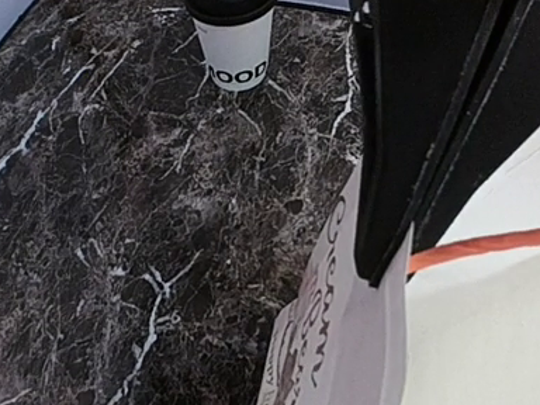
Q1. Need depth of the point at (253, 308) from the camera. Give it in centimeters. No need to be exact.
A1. 39 centimeters

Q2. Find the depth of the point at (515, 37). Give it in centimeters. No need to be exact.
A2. 7 centimeters

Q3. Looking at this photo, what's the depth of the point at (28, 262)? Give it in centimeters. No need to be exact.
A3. 42 centimeters

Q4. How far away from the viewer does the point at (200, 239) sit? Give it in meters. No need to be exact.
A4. 0.43 meters

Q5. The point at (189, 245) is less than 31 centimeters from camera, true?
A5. no

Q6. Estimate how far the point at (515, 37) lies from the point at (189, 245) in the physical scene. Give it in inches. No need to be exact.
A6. 15 inches

